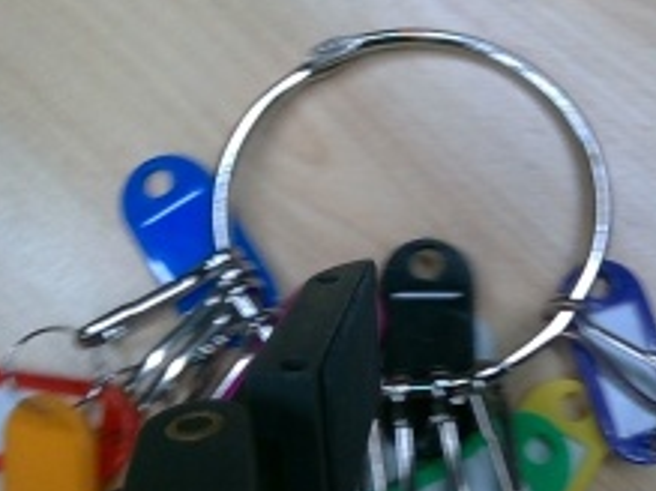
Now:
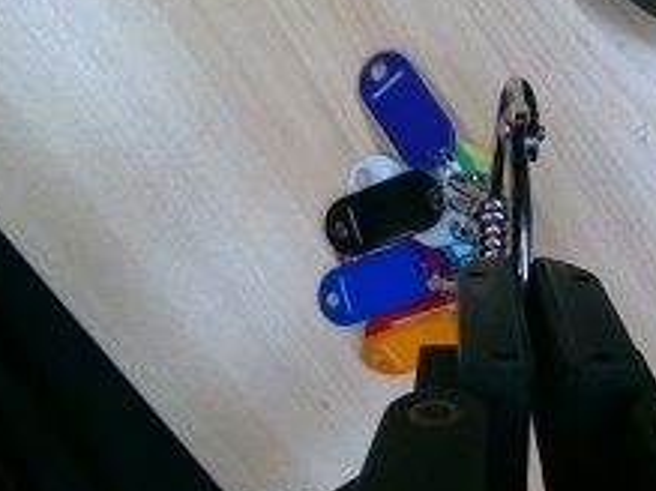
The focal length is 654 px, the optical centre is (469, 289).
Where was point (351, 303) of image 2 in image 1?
hidden
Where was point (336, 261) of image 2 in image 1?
hidden
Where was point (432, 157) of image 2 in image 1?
moved
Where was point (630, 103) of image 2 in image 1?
[648, 9]
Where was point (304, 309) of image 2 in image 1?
hidden
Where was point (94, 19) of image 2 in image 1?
out of view
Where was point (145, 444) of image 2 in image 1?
out of view
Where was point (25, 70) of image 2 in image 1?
out of view
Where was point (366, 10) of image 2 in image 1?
out of view
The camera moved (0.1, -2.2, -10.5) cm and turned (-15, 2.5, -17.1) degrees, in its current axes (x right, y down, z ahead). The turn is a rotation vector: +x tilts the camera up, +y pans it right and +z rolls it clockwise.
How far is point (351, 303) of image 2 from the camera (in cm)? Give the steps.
Same point in image 1: hidden, so can't triangulate
Depth by eye ~ 23.8 cm
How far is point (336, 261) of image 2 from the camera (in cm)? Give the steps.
Same point in image 1: hidden, so can't triangulate
Depth by eye ~ 24.4 cm
